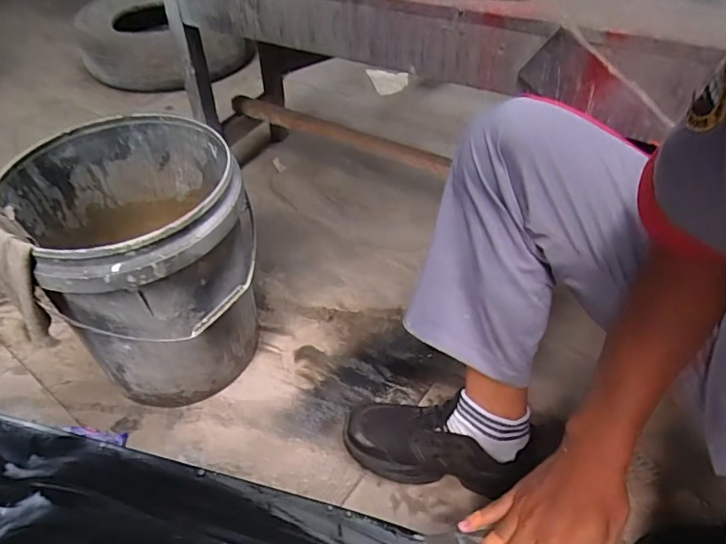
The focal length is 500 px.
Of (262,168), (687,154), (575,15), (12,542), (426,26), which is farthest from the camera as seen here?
(262,168)

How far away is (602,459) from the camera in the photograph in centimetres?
43.7

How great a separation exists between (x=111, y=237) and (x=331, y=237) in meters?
0.452

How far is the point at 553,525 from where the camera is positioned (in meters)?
0.425

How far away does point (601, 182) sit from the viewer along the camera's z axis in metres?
0.502

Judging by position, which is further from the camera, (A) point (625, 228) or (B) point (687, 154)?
(A) point (625, 228)

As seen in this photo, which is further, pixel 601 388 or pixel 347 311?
pixel 347 311

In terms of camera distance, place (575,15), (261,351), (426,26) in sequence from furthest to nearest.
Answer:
(261,351), (426,26), (575,15)

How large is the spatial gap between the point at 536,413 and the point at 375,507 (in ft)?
0.989

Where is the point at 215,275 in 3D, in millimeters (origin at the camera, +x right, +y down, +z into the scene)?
(-202, 4, 673)

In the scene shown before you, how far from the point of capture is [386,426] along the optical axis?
69.6 centimetres

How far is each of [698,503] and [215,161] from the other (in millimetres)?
838

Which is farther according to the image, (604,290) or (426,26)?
(426,26)

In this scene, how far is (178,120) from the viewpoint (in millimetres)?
731

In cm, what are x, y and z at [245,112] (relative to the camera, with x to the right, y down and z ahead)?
(-28.9, -38.8, 120.6)

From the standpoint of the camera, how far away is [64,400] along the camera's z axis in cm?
81.0

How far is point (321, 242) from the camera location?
1.090 metres

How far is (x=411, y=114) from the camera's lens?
1433 mm

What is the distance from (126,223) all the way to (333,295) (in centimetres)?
39.8

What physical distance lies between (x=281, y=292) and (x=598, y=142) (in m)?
0.630

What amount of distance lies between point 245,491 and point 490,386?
0.331 metres

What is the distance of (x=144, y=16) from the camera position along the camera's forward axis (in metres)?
1.672

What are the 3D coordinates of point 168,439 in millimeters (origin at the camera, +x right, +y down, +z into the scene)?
(-303, 262, 762)
